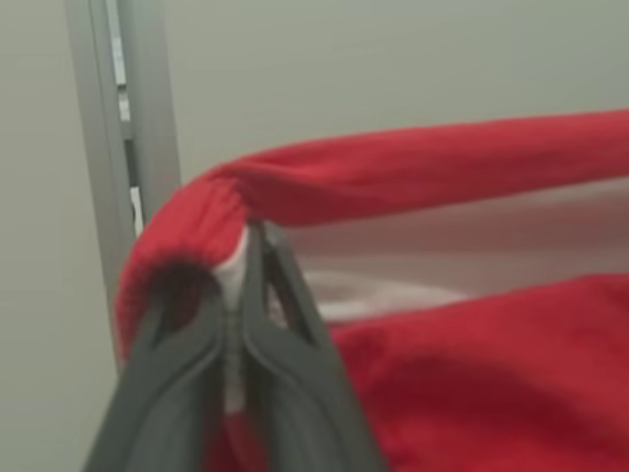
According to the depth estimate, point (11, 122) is 512mm from the camera.
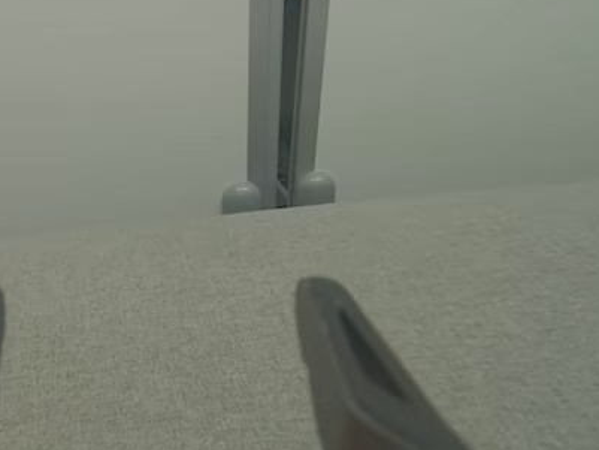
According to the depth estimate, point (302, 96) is 720mm from the camera.
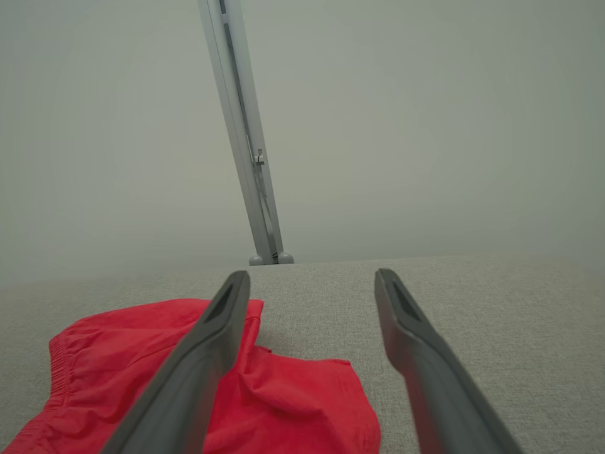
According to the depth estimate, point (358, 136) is 663mm from the camera.
